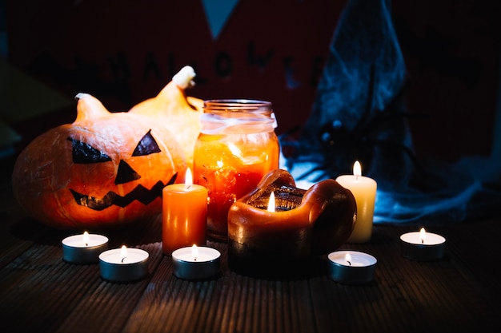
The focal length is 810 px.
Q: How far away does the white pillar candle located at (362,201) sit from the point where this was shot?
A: 724 mm
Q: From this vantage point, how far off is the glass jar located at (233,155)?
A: 708 mm
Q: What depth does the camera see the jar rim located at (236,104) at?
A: 719 mm
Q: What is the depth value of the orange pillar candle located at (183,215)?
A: 675 mm
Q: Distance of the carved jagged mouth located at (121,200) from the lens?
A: 723 mm
